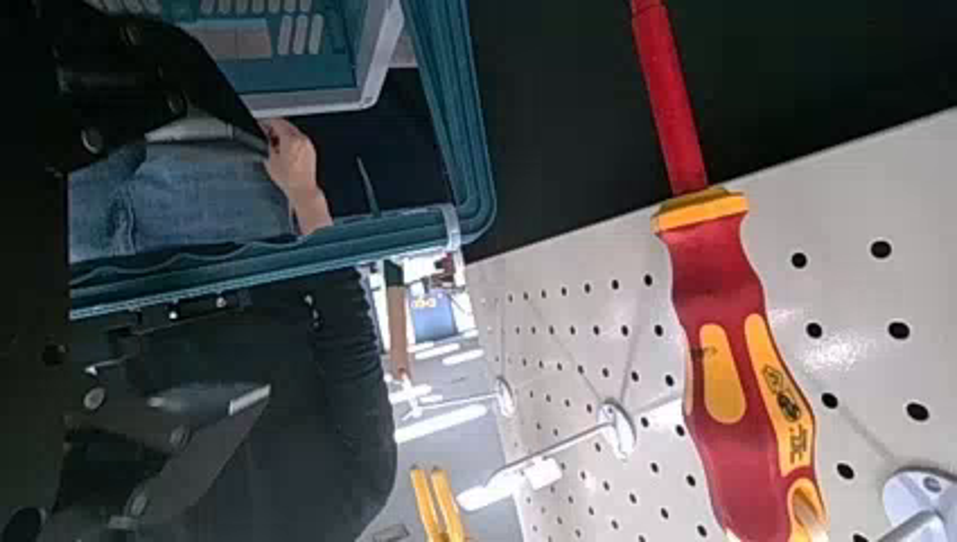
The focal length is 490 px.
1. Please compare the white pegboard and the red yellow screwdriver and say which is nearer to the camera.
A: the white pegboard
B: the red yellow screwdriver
B
